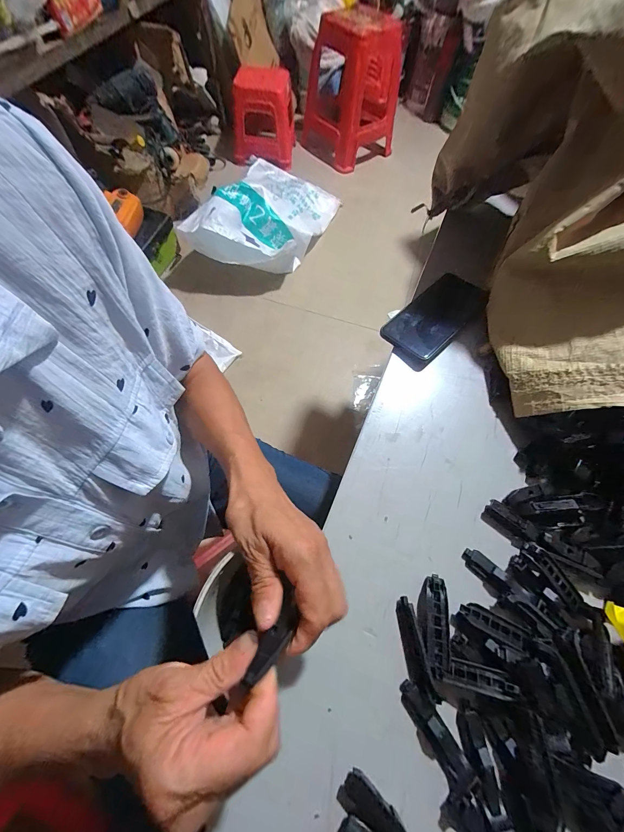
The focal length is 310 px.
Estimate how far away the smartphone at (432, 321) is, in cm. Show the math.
Opposite edges: (398, 354), (472, 284)
True size parallel to the image plane ≈ 14.1 cm
Size in the image = sqrt((472 - 398)^2 + (354 - 284)^2) = 102 px
Depth = focal length * true size / size in the image = 310 * 14.1 / 102 = 42.9 cm
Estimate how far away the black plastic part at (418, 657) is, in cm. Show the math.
Opposite edges: (401, 596), (435, 705)
True size parallel to the image plane ≈ 9.9 cm
Size in the image = sqrt((435 - 401)^2 + (705 - 596)^2) = 114 px
Depth = focal length * true size / size in the image = 310 * 9.9 / 114 = 26.9 cm
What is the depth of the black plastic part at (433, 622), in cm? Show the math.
Opposite edges: (431, 575), (439, 682)
True size parallel to the image plane ≈ 9.6 cm
Size in the image = sqrt((439 - 431)^2 + (682 - 575)^2) = 107 px
Depth = focal length * true size / size in the image = 310 * 9.6 / 107 = 27.8 cm
